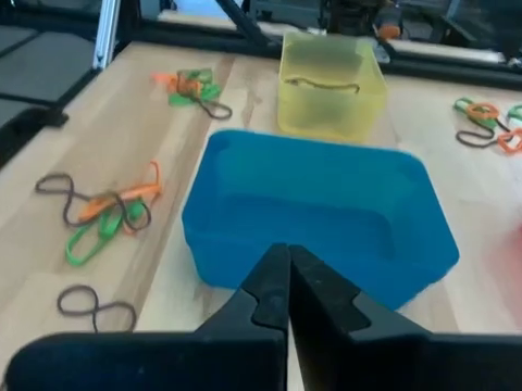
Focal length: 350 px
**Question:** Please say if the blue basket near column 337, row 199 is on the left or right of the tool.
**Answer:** Right.

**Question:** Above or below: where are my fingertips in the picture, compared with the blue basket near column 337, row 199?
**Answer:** In the picture, the fingertips are below the blue basket near column 337, row 199.

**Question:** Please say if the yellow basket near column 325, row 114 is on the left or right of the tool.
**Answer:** Right.

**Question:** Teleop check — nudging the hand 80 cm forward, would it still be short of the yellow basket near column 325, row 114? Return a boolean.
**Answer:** False

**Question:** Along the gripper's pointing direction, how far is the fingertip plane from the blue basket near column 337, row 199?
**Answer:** Estimated 22.6 cm.

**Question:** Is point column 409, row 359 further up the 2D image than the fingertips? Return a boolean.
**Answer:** False.

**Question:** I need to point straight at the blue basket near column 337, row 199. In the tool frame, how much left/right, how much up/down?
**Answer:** Move 6.8 cm right and 6.7 cm down.

